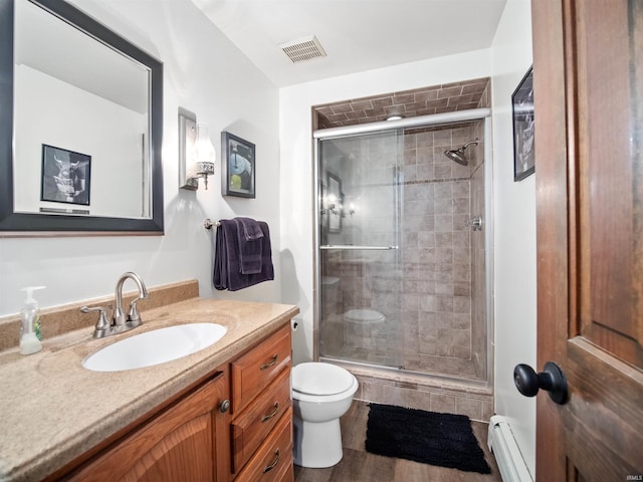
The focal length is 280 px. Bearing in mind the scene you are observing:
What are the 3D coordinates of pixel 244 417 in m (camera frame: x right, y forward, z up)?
(-0.24, 0.87, -0.54)

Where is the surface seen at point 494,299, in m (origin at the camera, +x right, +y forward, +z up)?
(1.09, 1.79, -0.37)

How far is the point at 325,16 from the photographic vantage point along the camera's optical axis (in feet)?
4.97

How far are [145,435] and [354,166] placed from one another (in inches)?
82.8

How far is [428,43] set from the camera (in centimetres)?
175

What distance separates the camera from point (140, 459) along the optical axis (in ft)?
1.83

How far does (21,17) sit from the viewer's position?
0.82 meters

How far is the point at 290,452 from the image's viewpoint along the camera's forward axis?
1206 mm

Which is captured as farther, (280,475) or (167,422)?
(280,475)

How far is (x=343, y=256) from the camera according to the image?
2.43 m

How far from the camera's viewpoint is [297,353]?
7.27 feet

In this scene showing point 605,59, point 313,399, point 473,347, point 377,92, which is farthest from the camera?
point 473,347

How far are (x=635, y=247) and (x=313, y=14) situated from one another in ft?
5.63

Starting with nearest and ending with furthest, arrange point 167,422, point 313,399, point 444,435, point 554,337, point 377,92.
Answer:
point 554,337 < point 167,422 < point 313,399 < point 444,435 < point 377,92

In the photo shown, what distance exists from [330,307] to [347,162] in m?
1.21

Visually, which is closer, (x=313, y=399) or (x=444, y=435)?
(x=313, y=399)

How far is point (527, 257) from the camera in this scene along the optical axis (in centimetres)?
121

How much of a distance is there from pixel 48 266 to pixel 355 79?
204 centimetres

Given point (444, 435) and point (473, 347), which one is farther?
point (473, 347)

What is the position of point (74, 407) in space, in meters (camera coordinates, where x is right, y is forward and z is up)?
(-0.45, 0.51, -0.30)

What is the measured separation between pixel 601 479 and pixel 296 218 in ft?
6.52

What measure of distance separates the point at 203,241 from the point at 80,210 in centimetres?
56

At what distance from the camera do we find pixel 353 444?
1.62m
